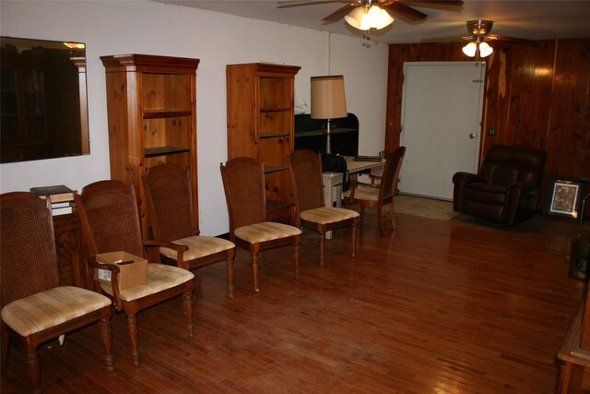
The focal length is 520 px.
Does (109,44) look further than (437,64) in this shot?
No

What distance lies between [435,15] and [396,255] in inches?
91.5

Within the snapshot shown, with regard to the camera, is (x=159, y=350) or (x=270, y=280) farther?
(x=270, y=280)

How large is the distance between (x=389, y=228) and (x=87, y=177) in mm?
3473

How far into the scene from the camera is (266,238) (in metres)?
4.16

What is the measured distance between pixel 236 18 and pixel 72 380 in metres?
3.65

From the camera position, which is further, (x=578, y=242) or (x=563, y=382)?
(x=578, y=242)

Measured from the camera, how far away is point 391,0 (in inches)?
126

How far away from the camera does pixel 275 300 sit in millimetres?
4012

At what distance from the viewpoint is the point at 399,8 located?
3410mm

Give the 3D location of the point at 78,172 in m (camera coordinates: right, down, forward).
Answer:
(-1.64, -0.19, 3.93)

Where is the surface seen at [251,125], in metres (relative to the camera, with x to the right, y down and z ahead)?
(-0.41, -0.68, 4.87)

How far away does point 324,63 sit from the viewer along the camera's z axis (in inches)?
256

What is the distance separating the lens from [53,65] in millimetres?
3662

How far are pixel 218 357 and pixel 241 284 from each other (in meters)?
1.18

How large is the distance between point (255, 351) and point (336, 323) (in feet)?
2.20

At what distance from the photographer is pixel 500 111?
7242 millimetres

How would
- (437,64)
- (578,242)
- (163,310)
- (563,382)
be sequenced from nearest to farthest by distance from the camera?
1. (563,382)
2. (163,310)
3. (578,242)
4. (437,64)

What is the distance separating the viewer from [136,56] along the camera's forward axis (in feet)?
12.1

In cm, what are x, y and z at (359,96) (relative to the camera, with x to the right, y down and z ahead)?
(91, -143, 736)

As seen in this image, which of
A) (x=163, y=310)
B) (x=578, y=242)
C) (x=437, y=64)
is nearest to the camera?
(x=163, y=310)

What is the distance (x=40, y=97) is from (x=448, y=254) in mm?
3902

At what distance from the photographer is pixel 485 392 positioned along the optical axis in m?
2.83
